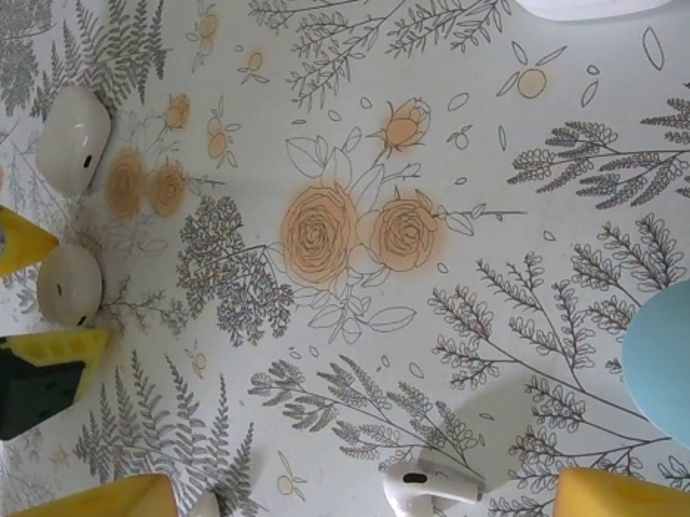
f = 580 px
Question: the camera and pixel (548, 510) less than 13 inches apart?
A. No B. Yes
Answer: B. Yes

Question: Could you check which is nearer to the camera, pixel (461, 166) or pixel (279, 504)?
A. pixel (461, 166) B. pixel (279, 504)
Answer: A. pixel (461, 166)

Question: Give me the difference in range between pixel (572, 437) and pixel (652, 321), the first being farther.
A. 2.1 inches B. 0.8 inches C. 1.3 inches
Answer: C. 1.3 inches

Question: Give the depth of pixel (466, 59) relative to the camera.
A. 11.5 inches B. 17.2 inches C. 7.7 inches D. 25.5 inches
Answer: C. 7.7 inches

Question: How far into the scene is pixel (234, 71), counting from the camera?
A. 18.4 inches B. 10.7 inches
Answer: B. 10.7 inches

Question: In three-dimensional space, how far apart are pixel (548, 510) and pixel (234, 71)?
A. 8.8 inches B. 18.7 inches
Answer: A. 8.8 inches

